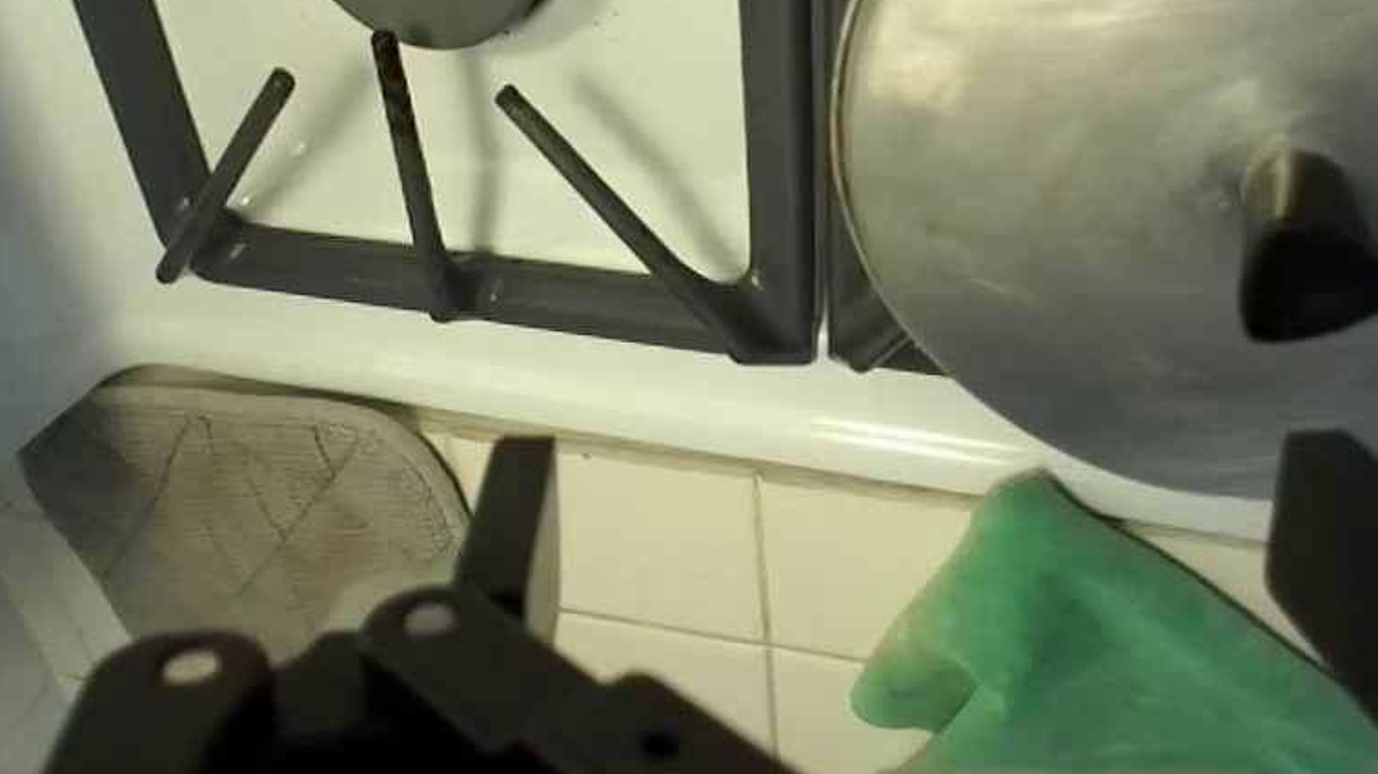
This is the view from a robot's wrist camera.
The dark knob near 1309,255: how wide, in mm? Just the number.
20

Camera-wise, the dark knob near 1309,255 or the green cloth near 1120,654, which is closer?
dark knob

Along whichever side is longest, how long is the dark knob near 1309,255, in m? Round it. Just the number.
0.03

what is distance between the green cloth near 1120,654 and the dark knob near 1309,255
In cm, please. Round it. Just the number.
24

